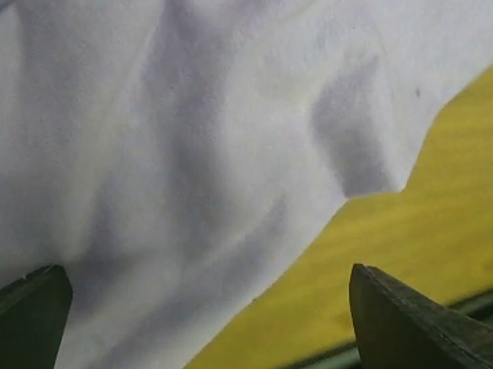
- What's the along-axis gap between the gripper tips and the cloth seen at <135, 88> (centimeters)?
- 3.6 cm or so.
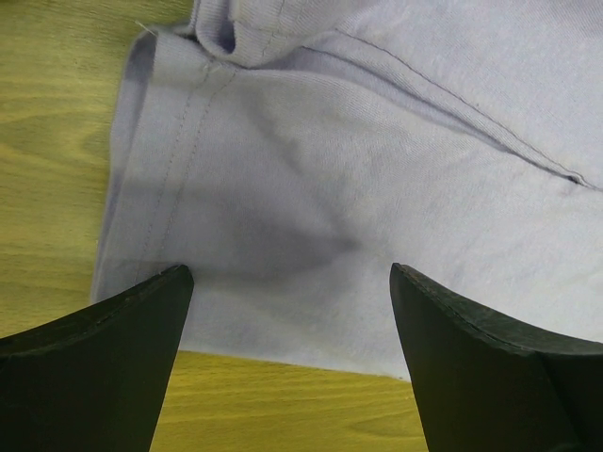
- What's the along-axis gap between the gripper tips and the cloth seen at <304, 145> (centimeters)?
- 3.8 cm or so.
